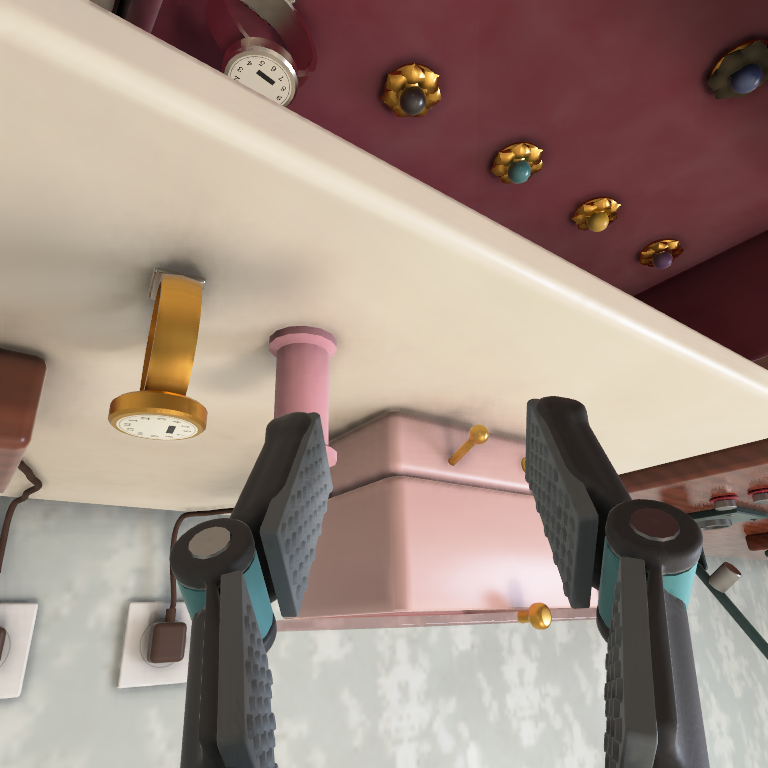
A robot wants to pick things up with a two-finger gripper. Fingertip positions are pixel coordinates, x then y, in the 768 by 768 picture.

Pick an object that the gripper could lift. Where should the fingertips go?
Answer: [[363, 96], [460, 84]]

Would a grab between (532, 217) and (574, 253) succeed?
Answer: No

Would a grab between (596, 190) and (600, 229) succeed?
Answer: Yes

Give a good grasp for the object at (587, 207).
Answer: [[590, 182], [602, 237]]

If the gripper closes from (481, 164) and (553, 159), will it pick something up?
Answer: Yes

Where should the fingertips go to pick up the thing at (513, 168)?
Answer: [[473, 173], [560, 149]]

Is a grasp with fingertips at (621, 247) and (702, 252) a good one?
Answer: No

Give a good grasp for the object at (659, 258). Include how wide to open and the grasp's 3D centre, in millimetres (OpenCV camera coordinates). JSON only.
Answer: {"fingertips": [[622, 264], [700, 239]], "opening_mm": 61, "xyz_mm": [236, -113, 474]}

